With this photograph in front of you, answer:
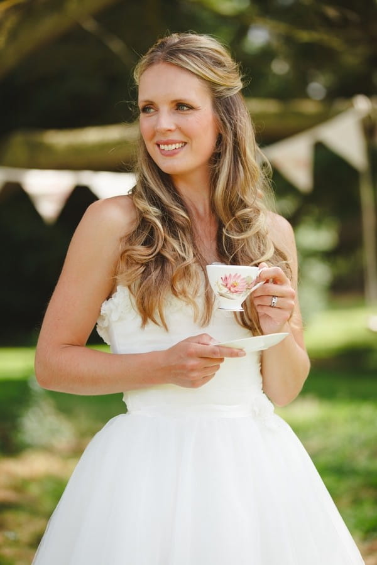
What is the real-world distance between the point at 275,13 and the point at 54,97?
4011 mm

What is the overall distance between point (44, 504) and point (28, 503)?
0.11 metres

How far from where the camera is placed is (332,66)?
8086mm

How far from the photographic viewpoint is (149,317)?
207 cm

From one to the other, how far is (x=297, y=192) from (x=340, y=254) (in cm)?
565

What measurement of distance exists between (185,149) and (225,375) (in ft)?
2.14

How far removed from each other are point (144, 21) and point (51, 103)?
9.25 feet

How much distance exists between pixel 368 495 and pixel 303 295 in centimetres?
880

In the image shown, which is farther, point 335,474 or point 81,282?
point 335,474

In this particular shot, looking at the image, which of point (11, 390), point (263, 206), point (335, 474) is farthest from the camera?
point (11, 390)

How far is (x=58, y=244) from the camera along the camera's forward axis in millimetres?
11594

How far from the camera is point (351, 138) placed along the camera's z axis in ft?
18.4

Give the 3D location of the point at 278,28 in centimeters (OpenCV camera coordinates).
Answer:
(69, -197, 582)

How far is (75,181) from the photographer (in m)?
5.37

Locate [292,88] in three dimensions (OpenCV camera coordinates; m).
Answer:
(1.22, -2.28, 8.80)

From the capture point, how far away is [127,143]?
17.4 feet

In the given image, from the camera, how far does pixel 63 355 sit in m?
2.05

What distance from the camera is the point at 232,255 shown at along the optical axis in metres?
2.21

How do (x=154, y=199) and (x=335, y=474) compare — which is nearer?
(x=154, y=199)

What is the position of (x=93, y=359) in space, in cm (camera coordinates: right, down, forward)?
(-26, 21, 204)

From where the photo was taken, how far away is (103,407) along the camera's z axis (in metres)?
7.93

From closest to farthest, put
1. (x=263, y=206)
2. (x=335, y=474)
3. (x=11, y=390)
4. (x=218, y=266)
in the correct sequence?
(x=218, y=266), (x=263, y=206), (x=335, y=474), (x=11, y=390)

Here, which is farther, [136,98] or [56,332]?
[136,98]
